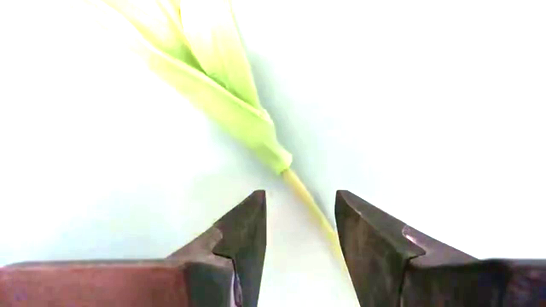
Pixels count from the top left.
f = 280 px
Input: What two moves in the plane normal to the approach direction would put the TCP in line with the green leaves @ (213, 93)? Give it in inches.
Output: left 1.2 / up 1.7
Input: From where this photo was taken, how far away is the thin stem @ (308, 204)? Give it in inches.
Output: 4.5
